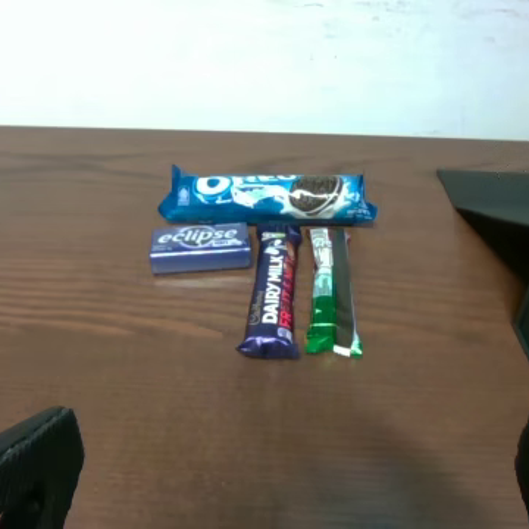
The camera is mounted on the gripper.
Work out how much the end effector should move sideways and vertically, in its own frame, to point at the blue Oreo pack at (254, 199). 36 millimetres to the left and 57 millimetres down
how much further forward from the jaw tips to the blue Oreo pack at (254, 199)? about 323 millimetres
